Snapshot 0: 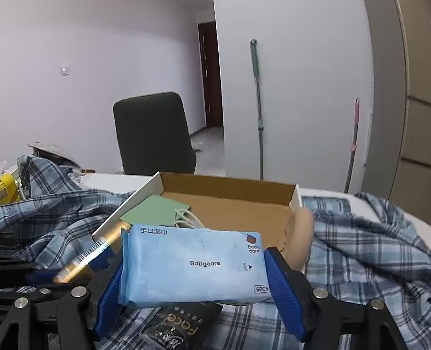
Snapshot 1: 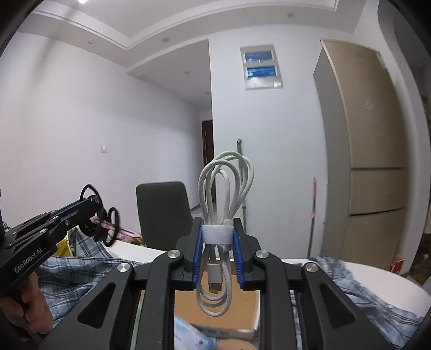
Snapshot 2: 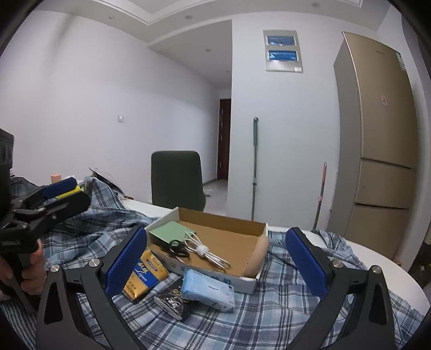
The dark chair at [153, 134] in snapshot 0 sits 104 centimeters from the camera.
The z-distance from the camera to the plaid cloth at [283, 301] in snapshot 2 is 19 centimeters.
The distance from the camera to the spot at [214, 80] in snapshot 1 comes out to 136 centimeters.
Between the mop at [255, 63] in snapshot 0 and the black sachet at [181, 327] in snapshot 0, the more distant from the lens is the mop.
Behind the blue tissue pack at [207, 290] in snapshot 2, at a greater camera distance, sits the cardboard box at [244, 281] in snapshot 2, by 3 centimeters.
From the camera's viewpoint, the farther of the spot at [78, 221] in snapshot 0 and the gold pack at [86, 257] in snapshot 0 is the spot at [78, 221] in snapshot 0.
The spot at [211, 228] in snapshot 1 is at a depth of 10 centimeters.
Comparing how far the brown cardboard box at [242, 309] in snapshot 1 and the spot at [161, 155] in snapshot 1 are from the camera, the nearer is the brown cardboard box at [242, 309] in snapshot 1.
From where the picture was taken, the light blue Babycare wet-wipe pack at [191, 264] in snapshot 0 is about 9 centimeters away.
